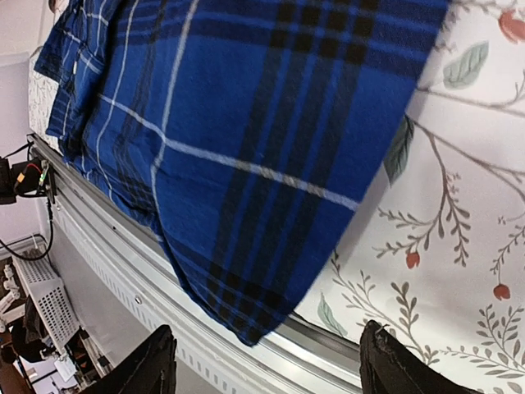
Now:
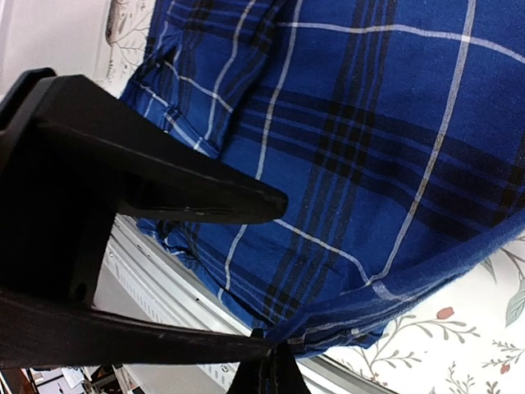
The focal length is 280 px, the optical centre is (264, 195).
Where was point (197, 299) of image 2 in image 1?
[113, 227]
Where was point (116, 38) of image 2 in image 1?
[57, 5]
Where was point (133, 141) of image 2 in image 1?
moved
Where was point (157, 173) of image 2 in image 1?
moved
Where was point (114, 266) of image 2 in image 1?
[62, 220]
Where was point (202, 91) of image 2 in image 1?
[95, 17]
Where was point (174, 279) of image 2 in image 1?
[96, 211]
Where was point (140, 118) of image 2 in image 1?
moved
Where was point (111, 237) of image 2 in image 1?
[58, 191]
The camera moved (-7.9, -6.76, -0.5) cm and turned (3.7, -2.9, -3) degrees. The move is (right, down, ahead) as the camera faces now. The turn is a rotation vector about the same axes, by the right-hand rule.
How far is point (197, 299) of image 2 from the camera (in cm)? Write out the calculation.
In image 1: (113, 227)
Lens distortion: too large to triangulate
Depth by eye ≈ 27.5 cm
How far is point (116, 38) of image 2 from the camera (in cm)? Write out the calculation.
In image 1: (57, 5)
Lens distortion: too large to triangulate
Depth by eye ≈ 31.8 cm
